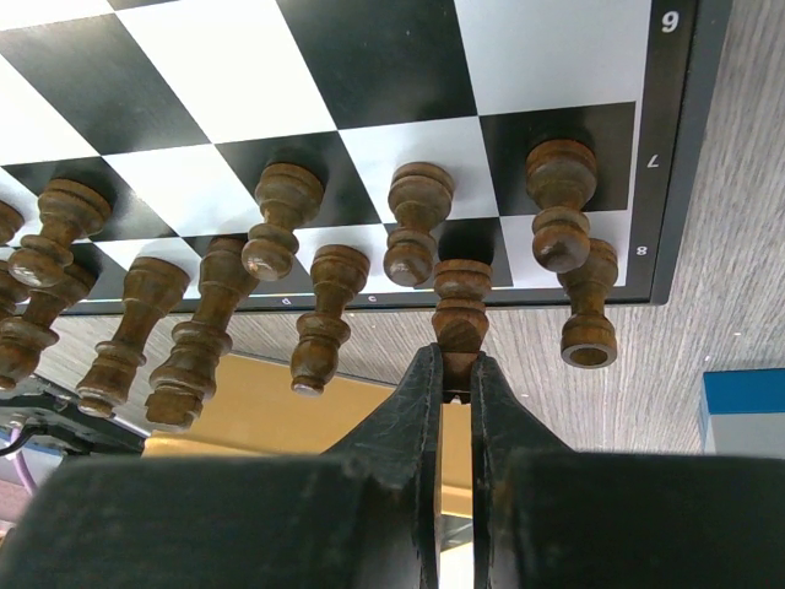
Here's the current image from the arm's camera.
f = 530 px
Question: Moving the board at (142, 98) the least distance sideways to touch a side border, which border, right or left, would it touch?
Answer: left

Question: For the board at (142, 98) to come late in a sideways sweep across the picture, which side should the sweep start on, right or left?
Answer: right

Question: Want the dark pawn at (562, 160) farther from the image centre? Push it from which side, right or left?
Answer: left

Question: Want the dark pawn at (562, 160) closer to the image centre? Push it from which side, right or left?
Answer: right

